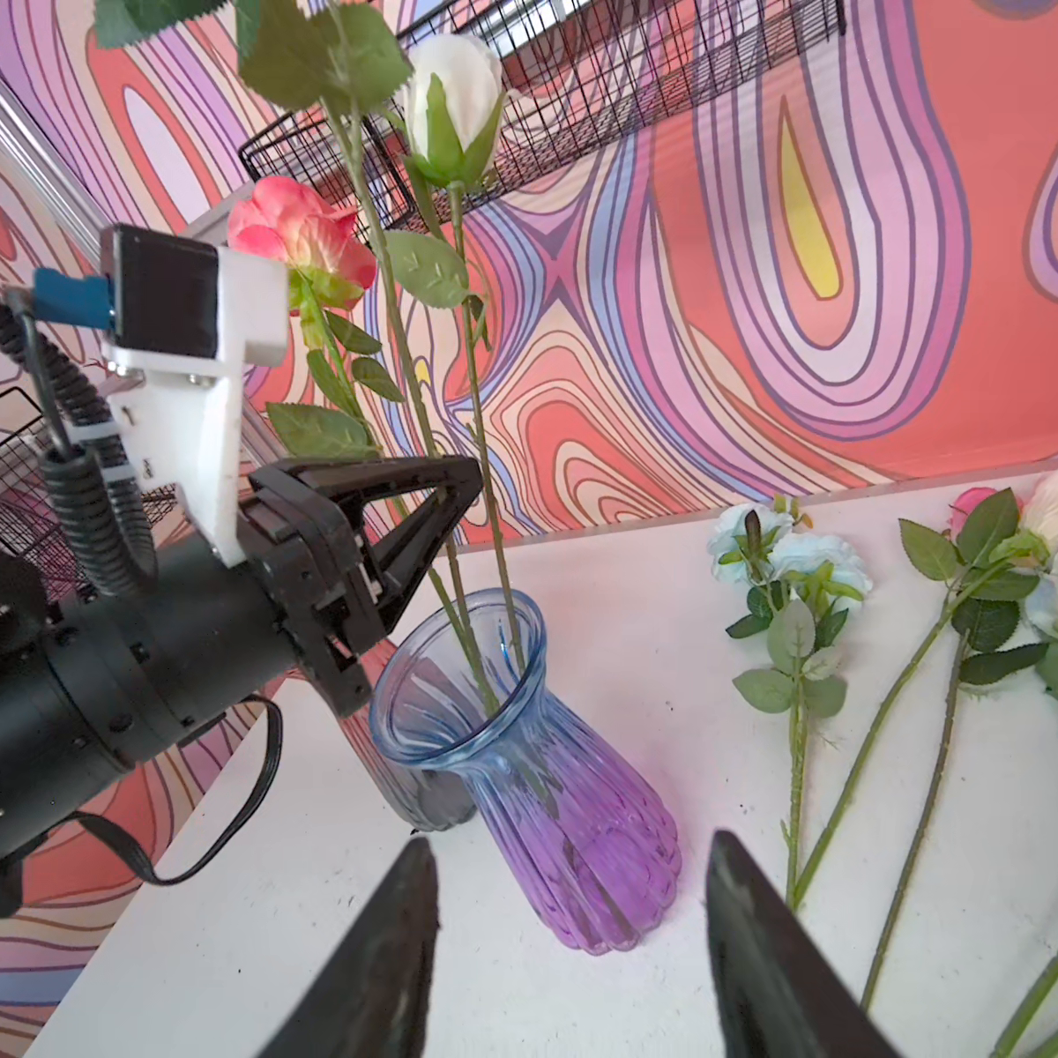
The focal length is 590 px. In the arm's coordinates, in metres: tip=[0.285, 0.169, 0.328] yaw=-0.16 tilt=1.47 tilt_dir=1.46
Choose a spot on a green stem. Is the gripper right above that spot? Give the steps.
Green stem: pixel (961, 651)
Where the gripper would land: below the image
Error right in the image ≈ 0.169 m
Error up in the image ≈ 0.237 m
Image right, in the arm's axes = (cos(yaw), sin(yaw)) = (cos(-0.16), sin(-0.16)) = (0.987, -0.159)
Image up, in the arm's axes = (-sin(yaw), cos(yaw)) = (0.159, 0.987)
Move = error right · image right + error up · image up = 0.169 · (0.987, -0.159) + 0.237 · (0.159, 0.987) = (0.204, 0.207) m
Target = tip + move = (0.285, 0.169) + (0.204, 0.207) = (0.489, 0.376) m
Distance to move = √(0.204² + 0.207²) = 0.291 m
Lined up (within 0.02 m)? 0.291 ≥ 0.02, so no
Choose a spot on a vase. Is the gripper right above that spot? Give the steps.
Vase: pixel (579, 821)
Where the gripper would land: below the image
Error right in the image ≈ -0.076 m
Error up in the image ≈ 0.136 m
Image right, in the arm's axes = (cos(yaw), sin(yaw)) = (cos(-0.16), sin(-0.16)) = (0.987, -0.159)
Image up, in the arm's axes = (-sin(yaw), cos(yaw)) = (0.159, 0.987)
Move = error right · image right + error up · image up = -0.076 · (0.987, -0.159) + 0.136 · (0.159, 0.987) = (-0.053, 0.146) m
Target = tip + move = (0.285, 0.169) + (-0.053, 0.146) = (0.232, 0.315) m
Distance to move = √((-0.053)² + 0.146²) = 0.155 m
Lined up (within 0.02 m)? 0.155 ≥ 0.02, so no
